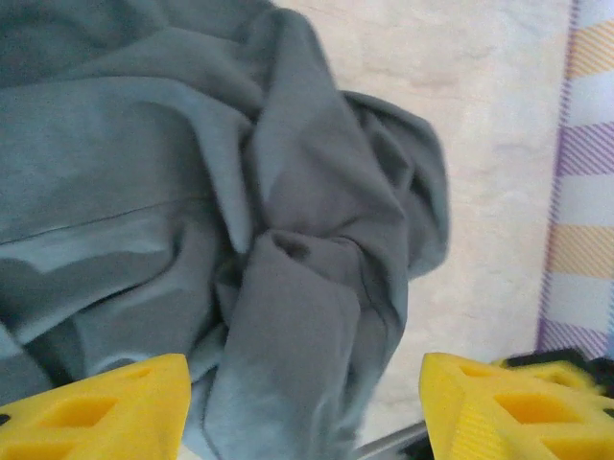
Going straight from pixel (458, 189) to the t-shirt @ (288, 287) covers 308 mm.
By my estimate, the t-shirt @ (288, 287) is 211 mm from the camera.
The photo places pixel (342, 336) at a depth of 220 mm.
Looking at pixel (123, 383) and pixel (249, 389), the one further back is pixel (249, 389).
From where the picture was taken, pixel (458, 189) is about 439 mm away.
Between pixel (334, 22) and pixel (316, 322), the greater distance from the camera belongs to pixel (334, 22).
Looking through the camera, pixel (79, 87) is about 183 mm away.
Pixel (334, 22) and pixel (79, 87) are 210 mm apart.
